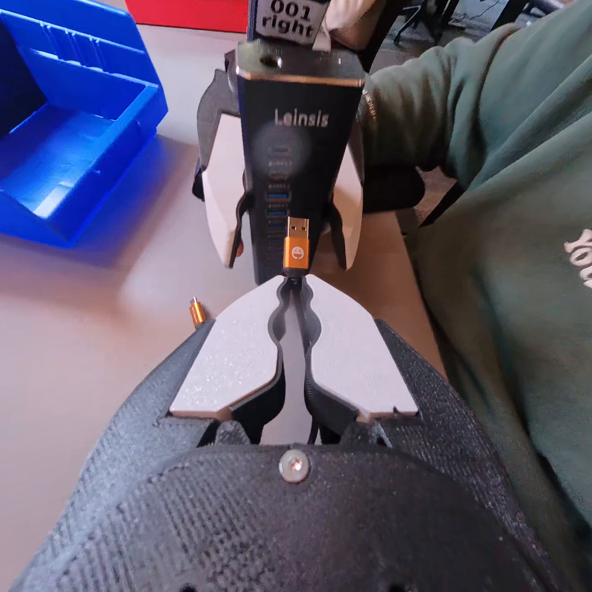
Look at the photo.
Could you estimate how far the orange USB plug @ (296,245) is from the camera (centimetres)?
12.9 cm.
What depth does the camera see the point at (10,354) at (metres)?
0.187 m.
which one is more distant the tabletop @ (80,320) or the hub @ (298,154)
The tabletop.
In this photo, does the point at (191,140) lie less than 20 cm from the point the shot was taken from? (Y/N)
N.
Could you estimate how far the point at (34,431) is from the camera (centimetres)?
17.0 cm.
